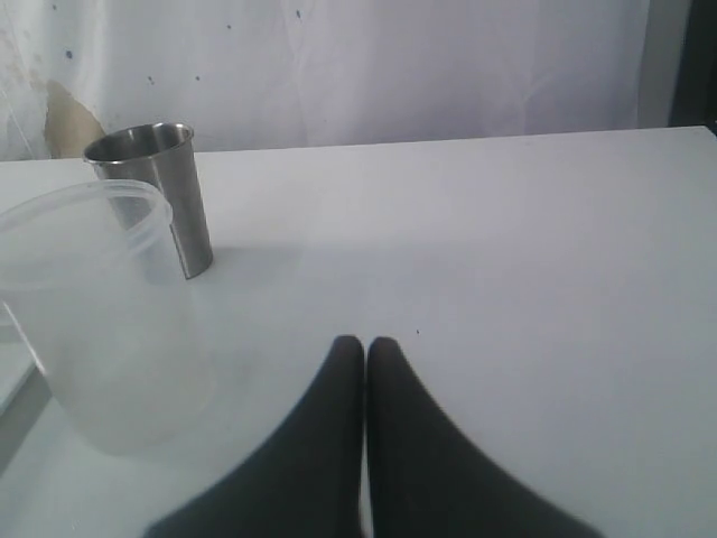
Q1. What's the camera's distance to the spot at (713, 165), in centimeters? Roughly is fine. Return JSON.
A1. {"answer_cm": 56}

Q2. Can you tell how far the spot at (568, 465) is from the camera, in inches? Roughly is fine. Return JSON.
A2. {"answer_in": 11}

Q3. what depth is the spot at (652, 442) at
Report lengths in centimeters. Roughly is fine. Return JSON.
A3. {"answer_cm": 29}

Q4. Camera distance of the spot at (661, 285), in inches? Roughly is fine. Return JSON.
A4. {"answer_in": 16}

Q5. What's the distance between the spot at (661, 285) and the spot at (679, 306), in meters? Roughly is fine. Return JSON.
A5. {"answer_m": 0.03}

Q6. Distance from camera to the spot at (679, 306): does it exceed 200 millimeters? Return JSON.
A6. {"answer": true}

